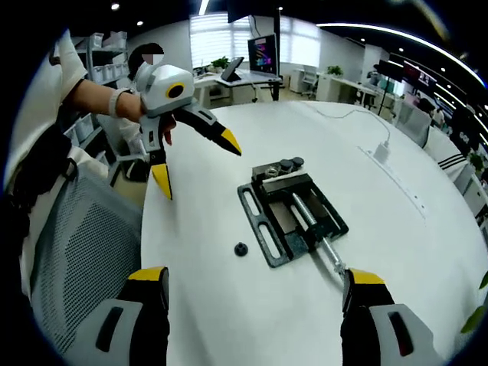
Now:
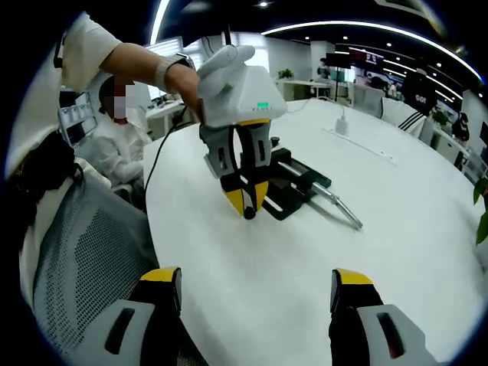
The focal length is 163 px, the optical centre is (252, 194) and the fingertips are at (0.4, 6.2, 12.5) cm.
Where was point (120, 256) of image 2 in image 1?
[112, 254]
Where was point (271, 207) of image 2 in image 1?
[267, 248]
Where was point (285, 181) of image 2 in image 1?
[292, 223]
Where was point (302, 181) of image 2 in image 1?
[311, 232]
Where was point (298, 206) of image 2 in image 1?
[298, 256]
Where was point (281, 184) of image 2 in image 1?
[286, 227]
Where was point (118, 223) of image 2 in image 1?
[112, 218]
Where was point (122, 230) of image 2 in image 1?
[116, 226]
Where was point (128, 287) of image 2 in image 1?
[116, 286]
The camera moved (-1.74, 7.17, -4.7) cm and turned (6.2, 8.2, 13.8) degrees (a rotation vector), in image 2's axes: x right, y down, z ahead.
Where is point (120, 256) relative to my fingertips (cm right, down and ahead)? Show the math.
Same point in image 1: (112, 254)
Lens distortion: too large to triangulate
Estimated depth ≈ 16.5 cm
Right of the camera ≈ -19.2 cm
Down from the camera ≈ 9.1 cm
Offset = (right, down, depth) - fingertips = (-19.2, 9.1, 16.5) - (0.4, 6.2, 12.5) = (-19.6, 2.9, 4.0) cm
Is that point where the fingertips would close? no
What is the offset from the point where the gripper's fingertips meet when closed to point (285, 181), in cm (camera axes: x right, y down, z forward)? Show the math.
Same point in image 1: (292, 223)
Lens distortion: small
With the camera's turn undone = (292, 223) rotated by (-6.2, -8.2, -13.8) degrees = (277, 233)
Disparity in y = 233 - 181 = 52 px
Pixels from centre = 233 - 194 = 39 px
Depth = (focal length × move down - pixels from centre × move ahead) / disparity = (163 × 7.17 - 39 × (-4.7)) / 52 = (1168.71 - (-183.3)) / 52 = 1352.01 / 52 = 26.0 cm
Right of the camera = (x - centre x) × depth / focal length = (285 - 252) × 26.0 / 163 = 5.3 cm
Down from the camera = (y - centre y) × depth / focal length = (181 - 194) × 26.0 / 163 = -2.1 cm
Offset = (right, down, depth) - fingertips = (5.3, -2.1, 26.0) - (0.4, 6.2, 12.5) = (4.9, -8.3, 13.5) cm
Is that point where the fingertips would close? no
